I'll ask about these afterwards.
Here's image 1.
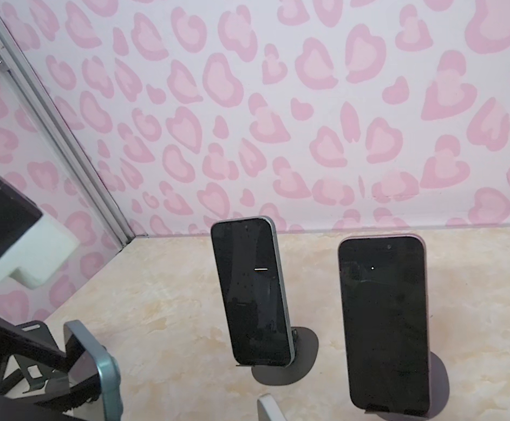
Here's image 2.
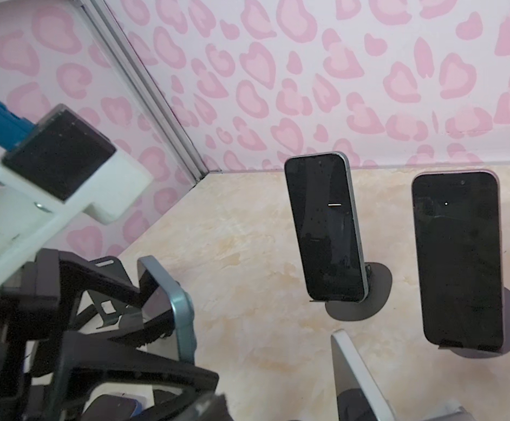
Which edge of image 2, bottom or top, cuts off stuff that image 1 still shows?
top

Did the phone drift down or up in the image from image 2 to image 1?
down

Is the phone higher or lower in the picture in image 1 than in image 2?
lower

